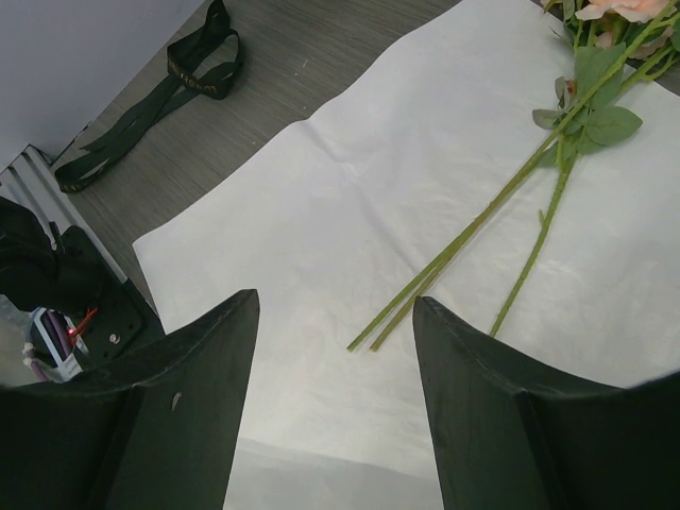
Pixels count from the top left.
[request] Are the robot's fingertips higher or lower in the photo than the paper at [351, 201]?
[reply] lower
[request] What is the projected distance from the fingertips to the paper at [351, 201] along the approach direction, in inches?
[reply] 9.0
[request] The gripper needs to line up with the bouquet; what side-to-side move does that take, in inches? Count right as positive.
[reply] +9.4
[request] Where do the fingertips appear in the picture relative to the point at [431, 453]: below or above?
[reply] above
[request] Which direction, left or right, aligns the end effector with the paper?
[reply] right
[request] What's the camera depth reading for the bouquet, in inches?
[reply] 14.3
